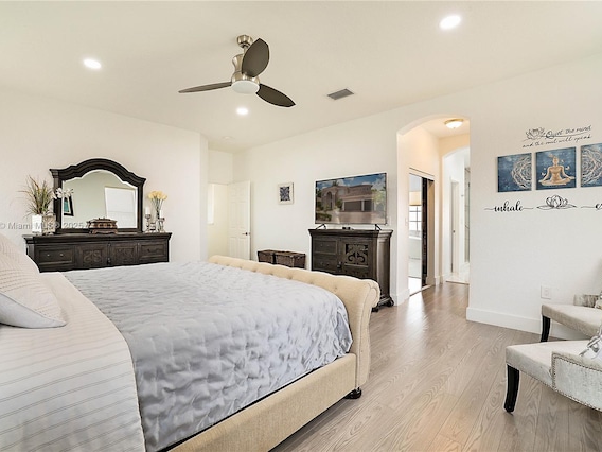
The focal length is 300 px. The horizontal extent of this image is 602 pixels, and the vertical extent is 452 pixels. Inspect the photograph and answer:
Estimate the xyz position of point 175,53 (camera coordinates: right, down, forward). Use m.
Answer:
(-1.18, -1.61, 2.73)

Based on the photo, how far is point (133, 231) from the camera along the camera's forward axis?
14.3 ft

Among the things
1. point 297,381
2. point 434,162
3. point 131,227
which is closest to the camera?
point 297,381

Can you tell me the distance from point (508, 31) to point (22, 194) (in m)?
5.37

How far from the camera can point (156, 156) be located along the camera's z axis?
4651 mm

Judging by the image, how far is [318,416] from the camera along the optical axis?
1.81 metres

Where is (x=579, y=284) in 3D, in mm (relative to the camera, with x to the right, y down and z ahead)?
(2703, 575, 3057)

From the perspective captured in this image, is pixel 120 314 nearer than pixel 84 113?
Yes

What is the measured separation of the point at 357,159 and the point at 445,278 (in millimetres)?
3191

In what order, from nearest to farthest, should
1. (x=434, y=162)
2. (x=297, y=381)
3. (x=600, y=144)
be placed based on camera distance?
(x=297, y=381)
(x=600, y=144)
(x=434, y=162)

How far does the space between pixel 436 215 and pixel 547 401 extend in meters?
4.14

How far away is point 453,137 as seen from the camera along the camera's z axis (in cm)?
566

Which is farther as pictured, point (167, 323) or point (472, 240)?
point (472, 240)

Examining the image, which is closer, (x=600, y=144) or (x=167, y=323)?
(x=167, y=323)

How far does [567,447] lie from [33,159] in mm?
5516

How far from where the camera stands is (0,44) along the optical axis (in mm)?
2521

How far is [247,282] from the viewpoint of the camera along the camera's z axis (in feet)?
6.80

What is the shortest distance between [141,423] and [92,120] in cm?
439

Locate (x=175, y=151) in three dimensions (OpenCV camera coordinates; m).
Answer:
(-2.10, -1.24, 4.87)

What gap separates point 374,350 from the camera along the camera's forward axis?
2790 millimetres

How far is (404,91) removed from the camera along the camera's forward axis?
3.69 meters

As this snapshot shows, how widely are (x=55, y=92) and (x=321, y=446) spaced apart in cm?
460

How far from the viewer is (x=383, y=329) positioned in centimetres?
335
